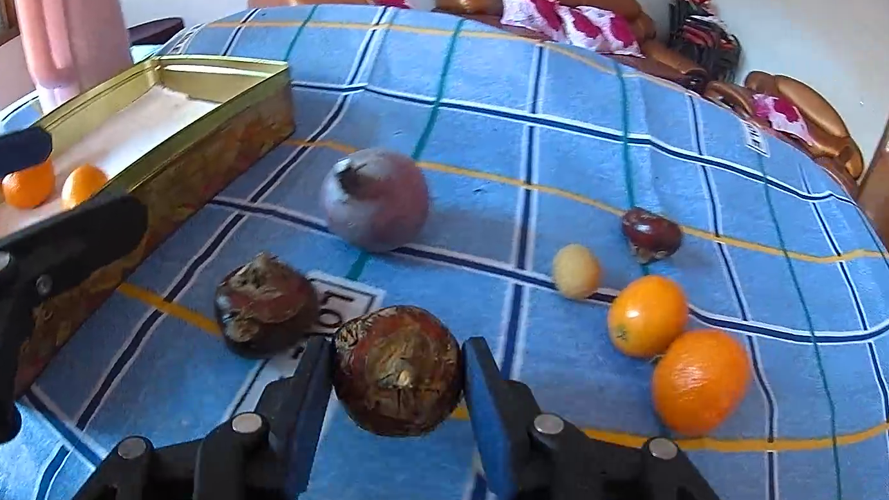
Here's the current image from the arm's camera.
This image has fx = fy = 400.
Lit by the same flash from equal distance, which of the small yellow fruit near x=577, y=270 or the purple round fruit near x=377, y=199 would block less of the light? Answer: The small yellow fruit.
Slicing the image top to bottom at a point between the brown wrinkled fruit near x=398, y=363 and the small yellow fruit near x=577, y=270, would the small yellow fruit near x=577, y=270 be in the right or left half? Answer: Right.
Which direction would be a mistaken instruction for sliding from the brown wrinkled fruit near x=398, y=363 over to the dark red fruit near x=651, y=231 in this image, left or right? Answer: Left.
If the brown wrinkled fruit near x=398, y=363 and the purple round fruit near x=377, y=199 were slid sideways until both sat on one line of sight from the camera, which would block the view of the other, the brown wrinkled fruit near x=398, y=363 or the purple round fruit near x=377, y=199? Answer: The brown wrinkled fruit.
If the dark red fruit near x=651, y=231 were slid sideways to the nearer side edge of the photo, which edge would it reach, left or right? Answer: Right.
If a spotlight sweeping sideways lit the small yellow fruit near x=577, y=270 first and then the purple round fruit near x=377, y=199, which way was it moving, left or right? Answer: Left.
